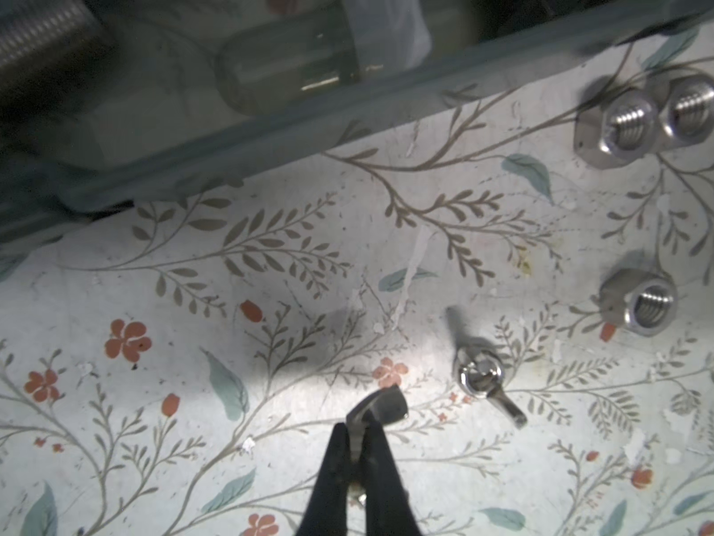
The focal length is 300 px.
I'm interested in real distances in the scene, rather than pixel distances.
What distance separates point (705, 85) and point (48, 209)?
0.210 meters

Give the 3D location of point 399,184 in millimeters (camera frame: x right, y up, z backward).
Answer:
(17, 31, -117)

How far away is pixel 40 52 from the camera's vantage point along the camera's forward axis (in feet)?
0.277

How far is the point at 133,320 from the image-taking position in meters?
0.115

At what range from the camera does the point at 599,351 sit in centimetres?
13.8

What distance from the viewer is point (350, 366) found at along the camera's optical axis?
127mm

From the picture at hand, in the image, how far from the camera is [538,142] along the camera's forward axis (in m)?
0.120

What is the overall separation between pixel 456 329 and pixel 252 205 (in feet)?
0.315

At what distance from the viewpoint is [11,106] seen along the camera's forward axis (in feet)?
0.295

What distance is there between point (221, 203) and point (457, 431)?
5.34 inches

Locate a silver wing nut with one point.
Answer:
(381, 405)

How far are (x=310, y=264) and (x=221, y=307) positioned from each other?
3.8 cm

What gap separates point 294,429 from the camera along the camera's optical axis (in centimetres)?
12.9

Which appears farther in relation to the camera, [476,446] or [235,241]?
[476,446]

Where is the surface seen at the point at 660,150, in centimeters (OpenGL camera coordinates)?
(12.1, 4.4, -11.9)

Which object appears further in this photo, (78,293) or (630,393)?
(630,393)

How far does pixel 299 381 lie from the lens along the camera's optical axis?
0.413 ft
